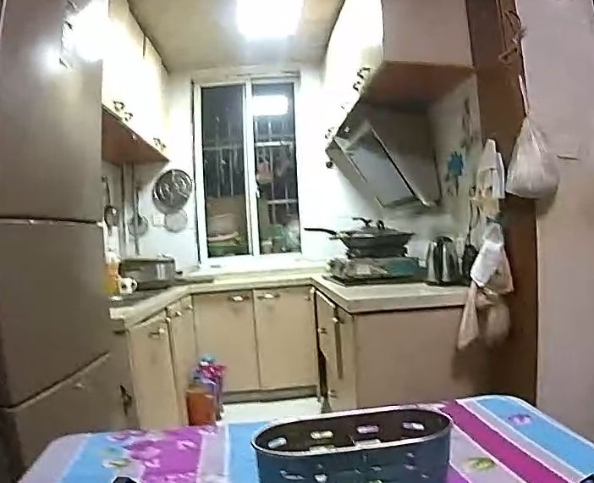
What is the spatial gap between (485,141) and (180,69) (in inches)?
100.05

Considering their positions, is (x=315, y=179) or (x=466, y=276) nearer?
(x=466, y=276)

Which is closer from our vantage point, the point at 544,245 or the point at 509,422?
the point at 509,422

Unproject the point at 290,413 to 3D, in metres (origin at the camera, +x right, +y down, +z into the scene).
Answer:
(-0.048, 1.016, 2.979)

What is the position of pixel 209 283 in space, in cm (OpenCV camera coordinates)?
(-56.4, 26.0, 332.1)

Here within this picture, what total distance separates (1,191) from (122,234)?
8.869 ft

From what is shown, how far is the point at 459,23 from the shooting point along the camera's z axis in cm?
184.9

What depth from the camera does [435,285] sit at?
211.8 cm

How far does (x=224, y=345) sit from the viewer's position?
10.590 ft

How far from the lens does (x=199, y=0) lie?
2585 mm

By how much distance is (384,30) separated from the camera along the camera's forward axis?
6.032ft

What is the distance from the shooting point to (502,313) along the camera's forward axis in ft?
5.305

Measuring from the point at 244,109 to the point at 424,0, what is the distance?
215.6 centimetres

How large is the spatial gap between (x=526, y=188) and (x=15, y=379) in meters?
1.462

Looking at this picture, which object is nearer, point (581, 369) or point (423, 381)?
point (581, 369)

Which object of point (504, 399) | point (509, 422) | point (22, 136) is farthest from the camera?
point (22, 136)

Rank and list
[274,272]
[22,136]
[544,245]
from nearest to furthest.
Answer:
[22,136], [544,245], [274,272]

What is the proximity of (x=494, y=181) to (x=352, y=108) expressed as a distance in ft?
3.389

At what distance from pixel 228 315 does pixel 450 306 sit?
1733 millimetres

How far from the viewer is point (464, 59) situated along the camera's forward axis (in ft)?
6.070

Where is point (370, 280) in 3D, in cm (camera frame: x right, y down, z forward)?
(33.8, 17.7, 239.5)

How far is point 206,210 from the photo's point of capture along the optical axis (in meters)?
3.790

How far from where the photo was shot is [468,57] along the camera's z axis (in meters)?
1.850
